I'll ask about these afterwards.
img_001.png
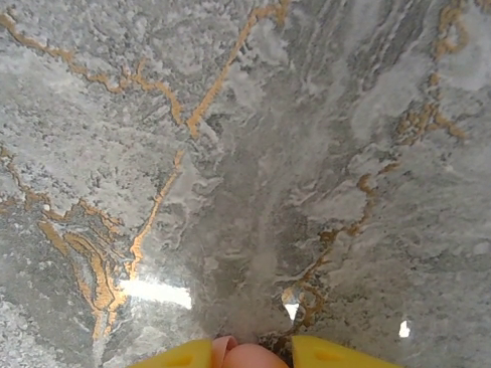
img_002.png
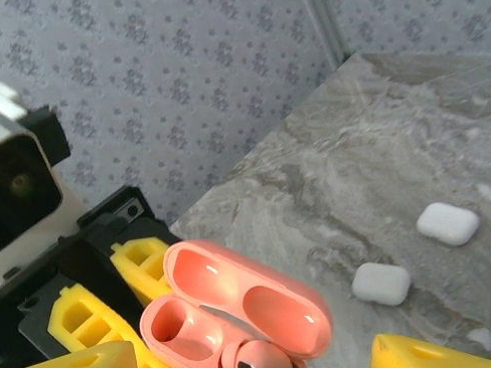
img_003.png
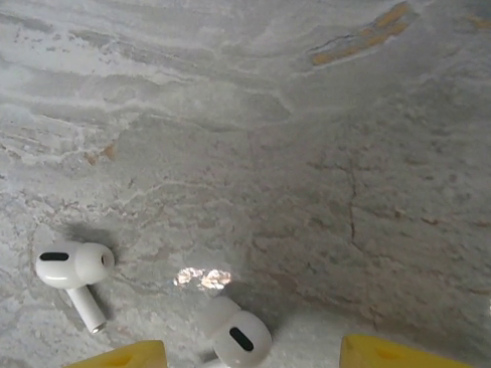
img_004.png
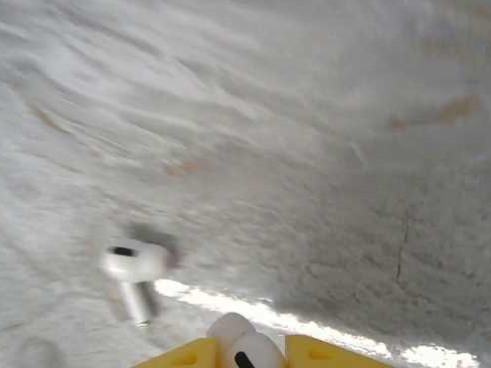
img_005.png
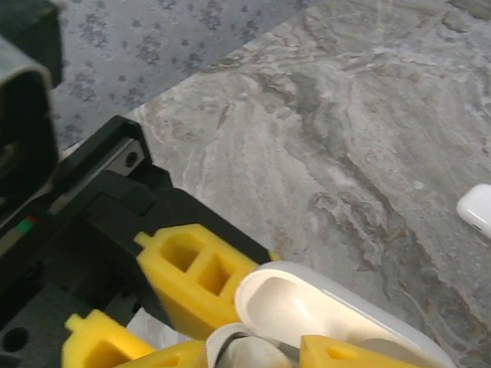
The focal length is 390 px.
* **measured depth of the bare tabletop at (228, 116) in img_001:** 8 centimetres
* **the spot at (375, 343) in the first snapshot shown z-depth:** 9 centimetres
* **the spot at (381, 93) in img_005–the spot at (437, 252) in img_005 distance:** 22 centimetres
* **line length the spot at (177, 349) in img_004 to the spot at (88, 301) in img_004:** 9 centimetres
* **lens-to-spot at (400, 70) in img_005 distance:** 52 centimetres
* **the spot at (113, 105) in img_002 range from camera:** 70 centimetres
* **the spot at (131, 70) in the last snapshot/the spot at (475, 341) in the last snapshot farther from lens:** the spot at (131, 70) in the last snapshot
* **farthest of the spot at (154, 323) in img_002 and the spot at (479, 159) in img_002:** the spot at (479, 159) in img_002
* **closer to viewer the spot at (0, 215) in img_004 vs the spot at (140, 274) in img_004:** the spot at (140, 274) in img_004
